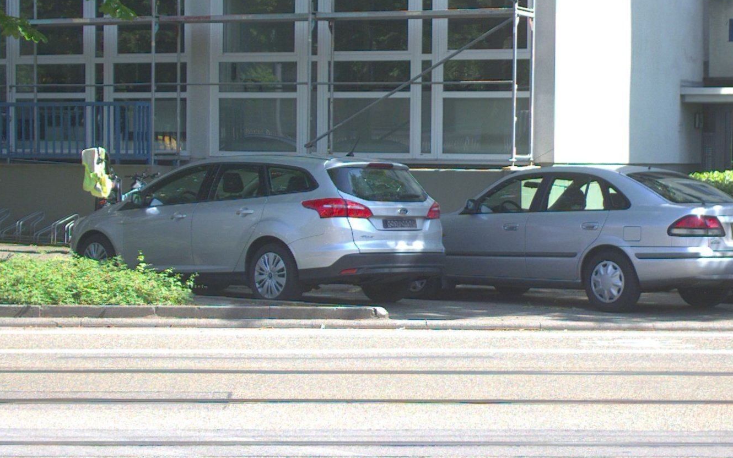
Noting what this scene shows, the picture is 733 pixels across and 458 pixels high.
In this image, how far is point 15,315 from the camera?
1668cm

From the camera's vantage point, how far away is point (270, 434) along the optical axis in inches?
402

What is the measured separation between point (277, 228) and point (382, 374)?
5.50m

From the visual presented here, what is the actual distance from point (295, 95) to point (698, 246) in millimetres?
13592

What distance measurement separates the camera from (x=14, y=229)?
2812cm

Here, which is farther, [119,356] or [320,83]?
[320,83]

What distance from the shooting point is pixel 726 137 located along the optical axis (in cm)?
3319

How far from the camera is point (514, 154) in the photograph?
1054 inches

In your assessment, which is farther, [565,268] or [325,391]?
[565,268]

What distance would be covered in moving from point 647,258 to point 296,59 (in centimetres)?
1113

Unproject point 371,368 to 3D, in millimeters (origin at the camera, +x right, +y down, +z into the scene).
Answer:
(36, 984, 13384)

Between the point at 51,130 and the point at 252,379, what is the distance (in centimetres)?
1757

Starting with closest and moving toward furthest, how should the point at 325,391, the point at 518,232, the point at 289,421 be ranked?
the point at 289,421, the point at 325,391, the point at 518,232

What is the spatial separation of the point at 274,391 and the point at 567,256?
287 inches

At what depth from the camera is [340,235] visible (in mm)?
17726

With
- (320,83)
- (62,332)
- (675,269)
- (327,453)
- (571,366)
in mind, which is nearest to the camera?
(327,453)

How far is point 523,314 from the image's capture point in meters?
18.5

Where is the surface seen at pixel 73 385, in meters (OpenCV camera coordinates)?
(-1.90, 1.01, 12.28)

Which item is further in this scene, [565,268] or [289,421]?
[565,268]

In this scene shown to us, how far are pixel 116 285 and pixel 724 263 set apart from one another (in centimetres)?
565

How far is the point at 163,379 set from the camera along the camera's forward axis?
493 inches

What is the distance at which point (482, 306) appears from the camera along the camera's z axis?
19751mm

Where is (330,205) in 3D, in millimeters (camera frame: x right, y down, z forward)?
(-333, -223, 17833)
